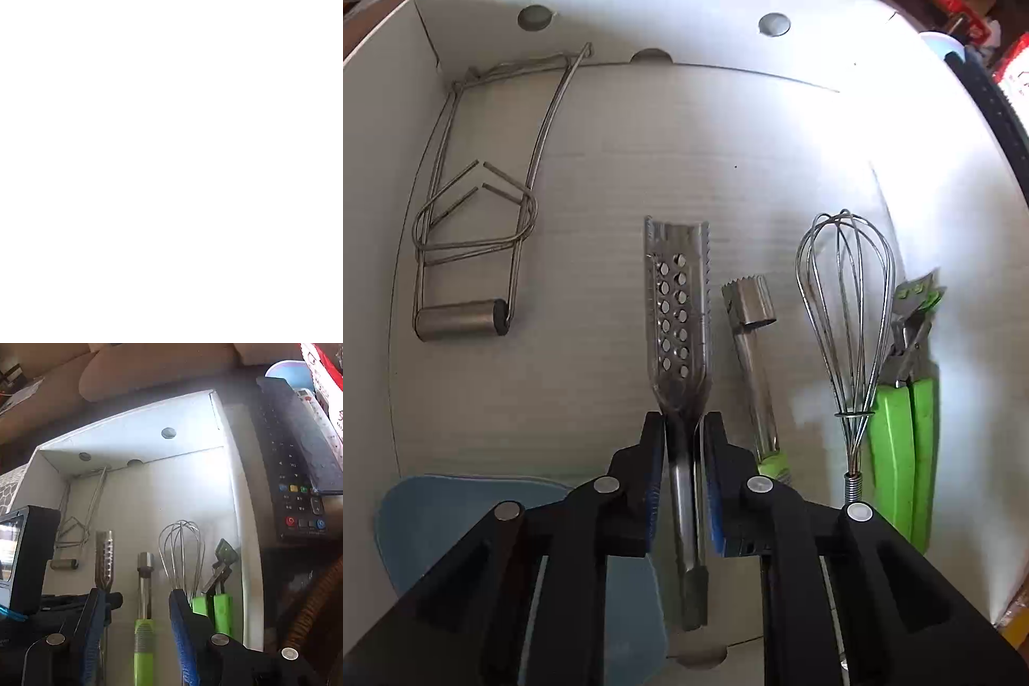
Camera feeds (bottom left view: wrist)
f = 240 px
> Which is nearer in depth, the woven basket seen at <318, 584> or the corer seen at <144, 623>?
the woven basket
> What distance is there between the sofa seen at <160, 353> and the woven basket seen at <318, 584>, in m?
That's roughly 0.917 m.
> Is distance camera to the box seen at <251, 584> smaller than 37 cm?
yes
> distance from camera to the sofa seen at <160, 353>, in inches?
The sofa seen at <160, 353> sits about 30.3 in away.
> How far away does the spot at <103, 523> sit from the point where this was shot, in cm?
It's 34.7 cm away.
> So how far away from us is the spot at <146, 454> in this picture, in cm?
Roughly 37.4 cm.
